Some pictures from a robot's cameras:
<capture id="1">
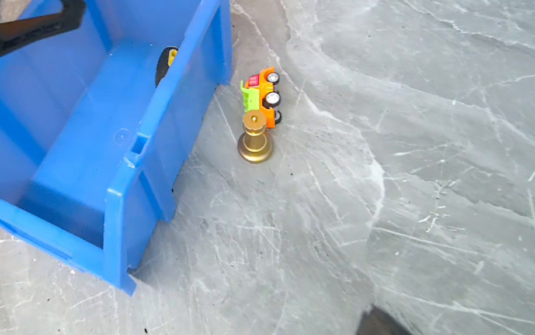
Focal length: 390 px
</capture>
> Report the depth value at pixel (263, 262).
About 12.3 inches.
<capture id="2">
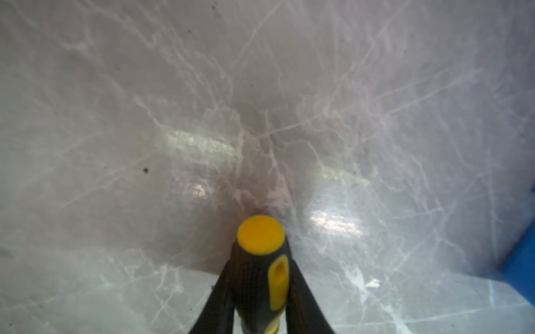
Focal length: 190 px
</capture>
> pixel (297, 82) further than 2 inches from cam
Yes.
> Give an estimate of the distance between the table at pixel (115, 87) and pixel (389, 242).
About 5.3 inches.
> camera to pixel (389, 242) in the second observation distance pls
About 3.6 inches.
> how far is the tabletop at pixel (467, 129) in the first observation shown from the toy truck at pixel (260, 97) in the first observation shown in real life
About 6.5 inches.
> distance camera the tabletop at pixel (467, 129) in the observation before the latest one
About 14.4 inches.
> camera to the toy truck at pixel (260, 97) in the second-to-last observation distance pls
About 13.5 inches.
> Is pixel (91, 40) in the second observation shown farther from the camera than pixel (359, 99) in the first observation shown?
No.
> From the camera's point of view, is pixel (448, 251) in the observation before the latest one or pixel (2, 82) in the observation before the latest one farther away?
Pixel (448, 251) in the observation before the latest one.
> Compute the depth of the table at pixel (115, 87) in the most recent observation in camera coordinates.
About 2.8 inches.
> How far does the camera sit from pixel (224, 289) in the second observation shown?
About 2.6 inches.
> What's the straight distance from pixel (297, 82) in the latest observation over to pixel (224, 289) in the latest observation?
About 3.0 inches.
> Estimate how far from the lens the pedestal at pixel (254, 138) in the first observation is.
About 12.9 inches.
